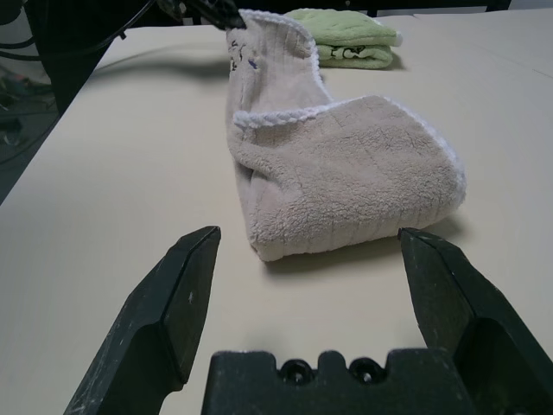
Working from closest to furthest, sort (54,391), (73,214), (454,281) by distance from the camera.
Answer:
(454,281) < (54,391) < (73,214)

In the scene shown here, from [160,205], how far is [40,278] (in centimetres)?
7.5

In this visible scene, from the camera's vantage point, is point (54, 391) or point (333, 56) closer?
point (54, 391)

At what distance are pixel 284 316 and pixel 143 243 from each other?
89 mm

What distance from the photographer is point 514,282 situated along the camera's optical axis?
0.582 ft

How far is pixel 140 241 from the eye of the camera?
190 mm

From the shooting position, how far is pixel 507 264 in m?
0.187

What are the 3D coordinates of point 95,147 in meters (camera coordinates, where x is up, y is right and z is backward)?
(0.050, -0.139, -0.265)

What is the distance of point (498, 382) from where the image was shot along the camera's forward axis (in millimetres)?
72

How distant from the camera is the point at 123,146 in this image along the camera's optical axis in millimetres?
267

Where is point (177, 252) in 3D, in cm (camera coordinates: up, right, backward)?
(-1.2, -2.7, -9.8)

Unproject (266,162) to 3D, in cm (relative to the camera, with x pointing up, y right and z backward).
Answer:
(2.7, -0.3, -19.1)

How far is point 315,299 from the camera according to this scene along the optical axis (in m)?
0.165

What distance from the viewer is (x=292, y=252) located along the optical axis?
0.173 m

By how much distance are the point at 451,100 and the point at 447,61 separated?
15.9 centimetres

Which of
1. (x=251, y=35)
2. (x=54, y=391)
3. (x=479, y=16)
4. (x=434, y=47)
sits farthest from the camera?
(x=479, y=16)

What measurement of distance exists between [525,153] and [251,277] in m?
0.266

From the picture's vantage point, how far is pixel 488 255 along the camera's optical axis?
0.628 ft

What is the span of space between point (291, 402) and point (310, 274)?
0.121 meters

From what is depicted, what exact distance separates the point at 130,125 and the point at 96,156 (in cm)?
5.2

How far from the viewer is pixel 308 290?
168 millimetres

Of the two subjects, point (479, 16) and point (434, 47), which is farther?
point (479, 16)

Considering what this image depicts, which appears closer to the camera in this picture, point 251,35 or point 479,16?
point 251,35
